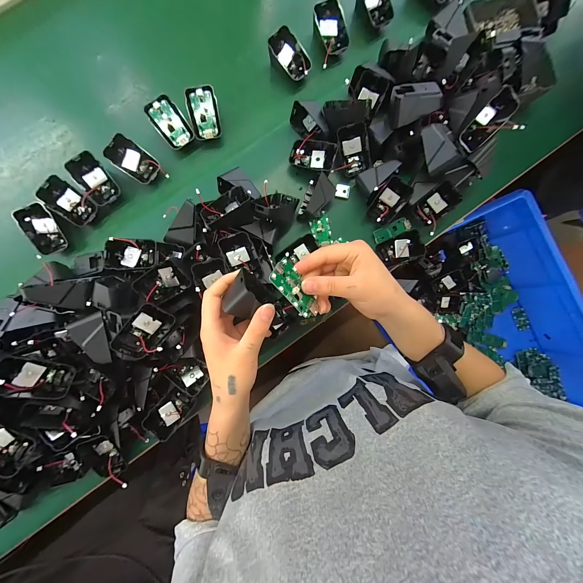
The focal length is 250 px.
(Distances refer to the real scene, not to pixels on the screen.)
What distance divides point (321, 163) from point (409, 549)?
1.401ft

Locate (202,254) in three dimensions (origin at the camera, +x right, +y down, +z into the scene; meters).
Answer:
(-0.127, -0.053, 0.360)

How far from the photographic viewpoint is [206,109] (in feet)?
1.263

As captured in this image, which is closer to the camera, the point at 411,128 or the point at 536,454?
the point at 536,454

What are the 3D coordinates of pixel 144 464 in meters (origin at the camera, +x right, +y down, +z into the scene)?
(-0.288, 0.339, 0.493)

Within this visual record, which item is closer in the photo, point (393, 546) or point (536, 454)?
point (393, 546)

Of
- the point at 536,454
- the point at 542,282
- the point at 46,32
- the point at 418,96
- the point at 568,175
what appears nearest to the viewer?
the point at 536,454

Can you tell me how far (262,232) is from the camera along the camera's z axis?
36.3cm

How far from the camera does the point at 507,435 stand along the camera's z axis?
21.0 cm

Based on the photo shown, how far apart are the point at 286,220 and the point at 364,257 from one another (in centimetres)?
16.9

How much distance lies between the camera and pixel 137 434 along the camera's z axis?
0.372 m

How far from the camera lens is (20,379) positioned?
0.296 meters

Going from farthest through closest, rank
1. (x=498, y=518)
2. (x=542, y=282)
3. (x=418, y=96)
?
1. (x=542, y=282)
2. (x=418, y=96)
3. (x=498, y=518)

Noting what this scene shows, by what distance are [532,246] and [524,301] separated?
0.157 m

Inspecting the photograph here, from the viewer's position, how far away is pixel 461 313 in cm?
62.6

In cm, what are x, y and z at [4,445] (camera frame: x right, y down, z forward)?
(-33.0, 17.7, 28.9)

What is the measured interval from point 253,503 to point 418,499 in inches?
5.24

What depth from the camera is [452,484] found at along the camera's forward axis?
0.170 m

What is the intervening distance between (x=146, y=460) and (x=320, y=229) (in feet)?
1.820

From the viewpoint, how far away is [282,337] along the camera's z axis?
1.287 feet

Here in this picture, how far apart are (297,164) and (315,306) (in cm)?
26.2

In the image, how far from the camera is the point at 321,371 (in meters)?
0.423

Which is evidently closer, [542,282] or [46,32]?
[46,32]
